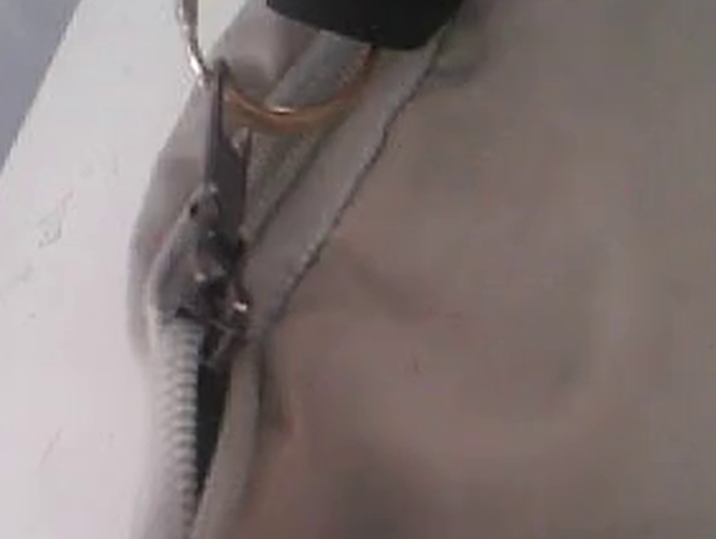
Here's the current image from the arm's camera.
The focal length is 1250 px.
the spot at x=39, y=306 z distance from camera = 42.6 cm
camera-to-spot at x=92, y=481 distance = 37.7 cm
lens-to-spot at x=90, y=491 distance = 37.5 cm
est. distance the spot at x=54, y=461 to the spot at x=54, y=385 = 2.9 cm
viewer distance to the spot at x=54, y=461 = 38.8 cm
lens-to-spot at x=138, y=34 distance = 47.8 cm
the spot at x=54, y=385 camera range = 40.5 cm
